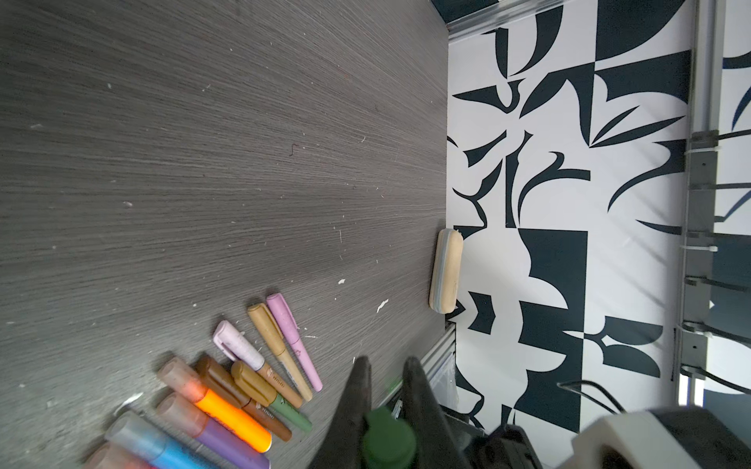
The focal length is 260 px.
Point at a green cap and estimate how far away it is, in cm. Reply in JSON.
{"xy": [389, 443], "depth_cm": 6.3}
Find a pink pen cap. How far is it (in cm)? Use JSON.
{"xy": [277, 305], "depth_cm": 26.2}
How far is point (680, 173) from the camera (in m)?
0.479
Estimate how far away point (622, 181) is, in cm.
52.4
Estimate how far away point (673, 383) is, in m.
0.495
